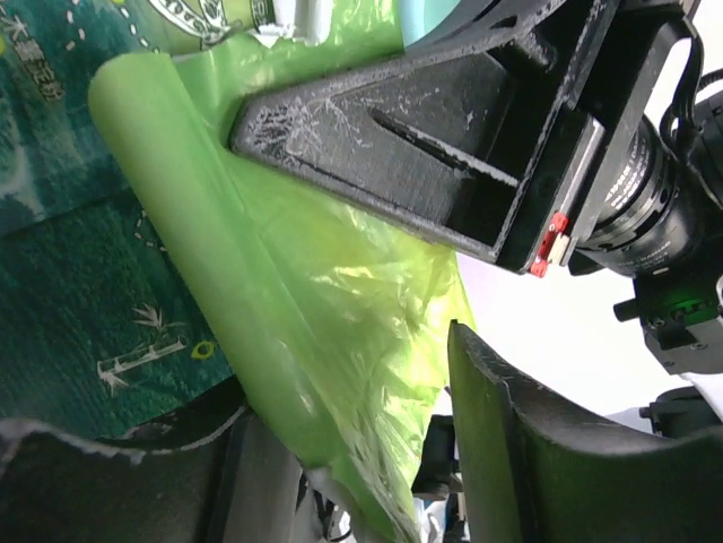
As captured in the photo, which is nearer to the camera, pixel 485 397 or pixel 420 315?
pixel 485 397

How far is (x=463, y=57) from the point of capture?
5.27 inches

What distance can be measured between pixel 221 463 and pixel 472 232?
0.332ft

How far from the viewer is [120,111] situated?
78mm

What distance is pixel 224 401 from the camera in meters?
0.090

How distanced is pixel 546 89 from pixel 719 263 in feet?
0.449

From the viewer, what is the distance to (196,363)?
0.137 metres

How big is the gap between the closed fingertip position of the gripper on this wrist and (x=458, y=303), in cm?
2.8

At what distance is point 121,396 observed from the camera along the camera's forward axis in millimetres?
129

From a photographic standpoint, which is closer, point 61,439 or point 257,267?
point 61,439

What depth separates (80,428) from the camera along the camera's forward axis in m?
0.126

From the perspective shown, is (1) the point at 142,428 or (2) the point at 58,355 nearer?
(1) the point at 142,428

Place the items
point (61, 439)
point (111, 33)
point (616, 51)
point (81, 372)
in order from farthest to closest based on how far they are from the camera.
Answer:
point (616, 51), point (81, 372), point (111, 33), point (61, 439)

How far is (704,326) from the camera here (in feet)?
0.689

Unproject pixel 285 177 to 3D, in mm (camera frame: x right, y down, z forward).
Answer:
(-17, -22, 113)

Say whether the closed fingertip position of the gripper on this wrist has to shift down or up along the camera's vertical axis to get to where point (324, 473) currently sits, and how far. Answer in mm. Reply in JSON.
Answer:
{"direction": "down", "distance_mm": 21}

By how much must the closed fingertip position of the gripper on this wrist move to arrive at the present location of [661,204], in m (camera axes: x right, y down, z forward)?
(0.111, -0.045, 0.035)

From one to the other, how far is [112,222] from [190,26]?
4.8 cm

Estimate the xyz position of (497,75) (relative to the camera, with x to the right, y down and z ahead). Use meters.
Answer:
(0.040, -0.058, 0.142)

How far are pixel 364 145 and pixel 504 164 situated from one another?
0.048 meters

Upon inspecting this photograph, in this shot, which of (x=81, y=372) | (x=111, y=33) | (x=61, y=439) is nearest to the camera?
(x=61, y=439)

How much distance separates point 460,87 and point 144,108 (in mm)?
88

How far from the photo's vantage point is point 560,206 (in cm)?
14.0

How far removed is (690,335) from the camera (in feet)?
0.720

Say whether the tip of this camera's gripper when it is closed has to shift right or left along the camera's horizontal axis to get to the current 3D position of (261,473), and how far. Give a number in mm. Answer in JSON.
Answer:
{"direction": "left", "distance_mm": 24}

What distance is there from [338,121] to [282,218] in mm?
27

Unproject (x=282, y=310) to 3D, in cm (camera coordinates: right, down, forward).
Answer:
(-1.6, 0.8, 9.9)
